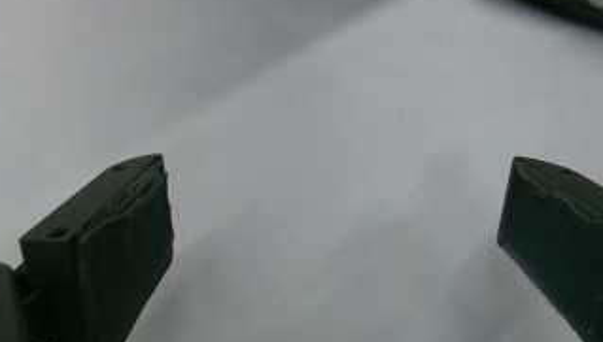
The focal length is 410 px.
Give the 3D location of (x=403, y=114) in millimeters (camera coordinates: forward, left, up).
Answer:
(137, -34, 19)

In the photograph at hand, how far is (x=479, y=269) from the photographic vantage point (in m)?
0.11

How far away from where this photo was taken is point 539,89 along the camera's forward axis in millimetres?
141

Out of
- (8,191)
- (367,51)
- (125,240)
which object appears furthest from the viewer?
(367,51)

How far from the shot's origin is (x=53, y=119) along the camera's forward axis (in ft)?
0.45

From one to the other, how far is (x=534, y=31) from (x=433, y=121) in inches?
2.37

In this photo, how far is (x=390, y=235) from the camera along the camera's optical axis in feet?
0.39

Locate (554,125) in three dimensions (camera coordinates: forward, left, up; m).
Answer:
(0.134, -0.084, 0.015)

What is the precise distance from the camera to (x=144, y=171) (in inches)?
3.34

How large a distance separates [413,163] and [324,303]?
5.1 centimetres

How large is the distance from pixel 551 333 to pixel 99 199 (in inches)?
4.43

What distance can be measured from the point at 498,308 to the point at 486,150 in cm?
5.0

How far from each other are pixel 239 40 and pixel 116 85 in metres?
0.05

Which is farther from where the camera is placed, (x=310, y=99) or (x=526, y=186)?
(x=310, y=99)

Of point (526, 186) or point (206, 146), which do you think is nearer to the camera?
point (526, 186)

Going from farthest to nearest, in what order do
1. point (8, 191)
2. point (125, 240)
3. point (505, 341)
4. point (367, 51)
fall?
point (367, 51) → point (8, 191) → point (505, 341) → point (125, 240)

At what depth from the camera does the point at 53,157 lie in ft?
0.43

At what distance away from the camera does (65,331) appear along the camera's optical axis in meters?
0.07

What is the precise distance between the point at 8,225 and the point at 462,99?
14.7 centimetres

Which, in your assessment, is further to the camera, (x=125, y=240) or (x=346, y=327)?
(x=346, y=327)

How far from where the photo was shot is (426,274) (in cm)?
11.2

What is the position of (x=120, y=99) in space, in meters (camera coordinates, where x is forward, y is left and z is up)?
(0.141, 0.061, 0.024)

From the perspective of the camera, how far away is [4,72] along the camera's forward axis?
146 mm
